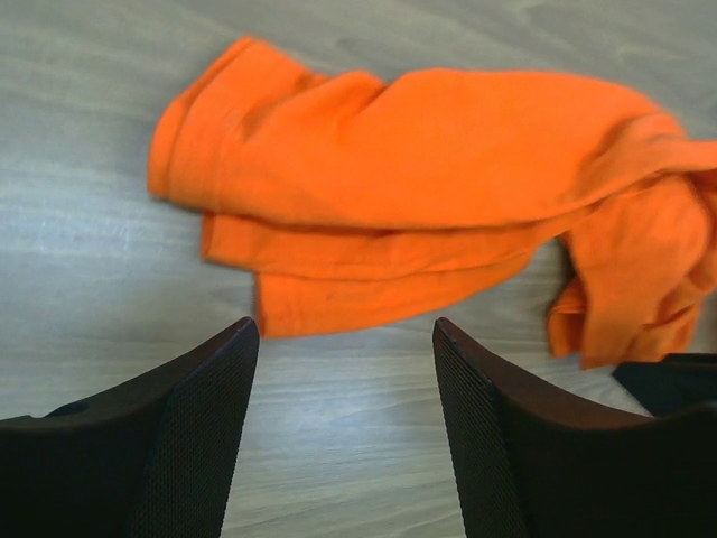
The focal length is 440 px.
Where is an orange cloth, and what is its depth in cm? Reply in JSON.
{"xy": [374, 201], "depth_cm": 21.8}
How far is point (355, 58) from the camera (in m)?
0.253
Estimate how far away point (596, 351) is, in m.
0.298
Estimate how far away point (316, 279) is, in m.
0.234
